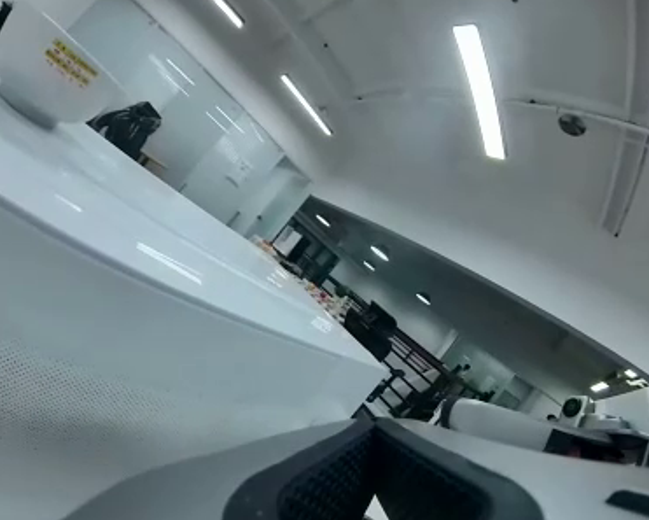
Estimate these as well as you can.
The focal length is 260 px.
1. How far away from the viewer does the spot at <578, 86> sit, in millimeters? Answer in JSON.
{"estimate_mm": 1391}
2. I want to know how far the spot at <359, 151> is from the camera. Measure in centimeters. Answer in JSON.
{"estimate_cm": 496.8}
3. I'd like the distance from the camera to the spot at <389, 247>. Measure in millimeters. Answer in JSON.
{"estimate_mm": 4848}
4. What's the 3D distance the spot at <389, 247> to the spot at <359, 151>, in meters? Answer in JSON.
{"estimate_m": 1.961}
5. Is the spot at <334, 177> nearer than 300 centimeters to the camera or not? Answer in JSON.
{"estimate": false}
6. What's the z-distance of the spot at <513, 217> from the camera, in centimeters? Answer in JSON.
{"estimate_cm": 269.5}
